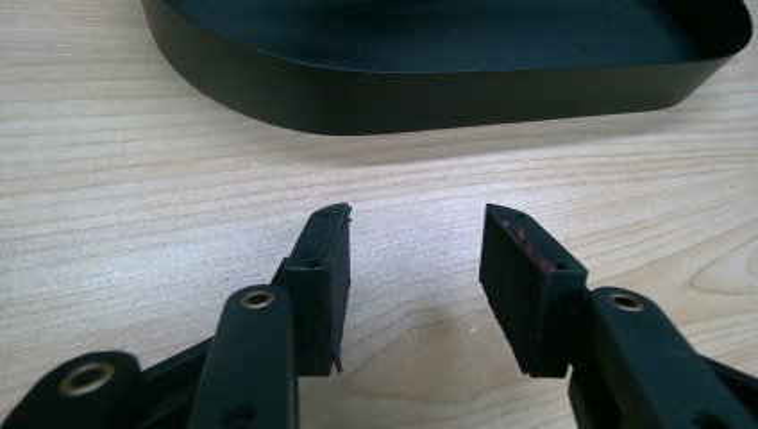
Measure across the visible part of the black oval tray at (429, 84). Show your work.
Real span ≈ 23.0 cm
Edges: (174, 67), (717, 67)
Apparent span = 717 - 174 = 543 px
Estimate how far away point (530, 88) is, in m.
0.148
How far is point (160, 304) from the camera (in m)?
0.102
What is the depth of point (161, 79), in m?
0.141
